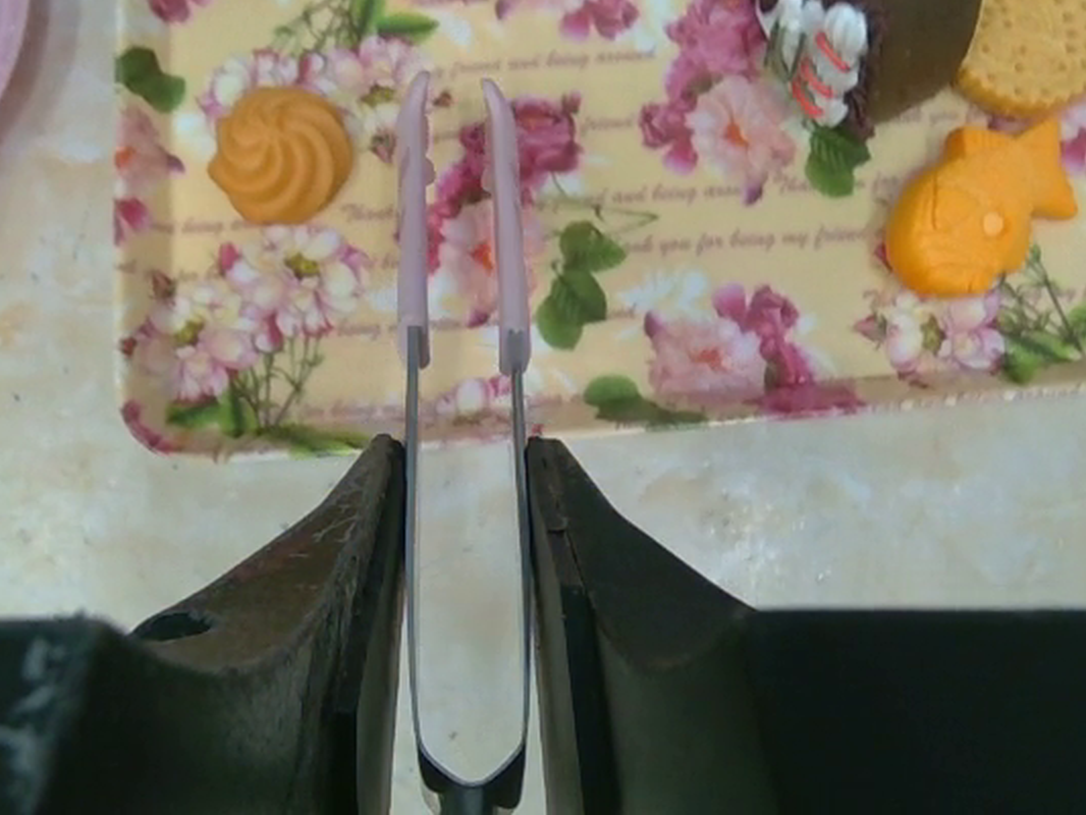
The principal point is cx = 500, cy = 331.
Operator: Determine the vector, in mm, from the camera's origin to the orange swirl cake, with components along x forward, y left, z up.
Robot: (249, 62, 50)
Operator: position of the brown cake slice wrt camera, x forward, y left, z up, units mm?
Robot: (215, -90, 81)
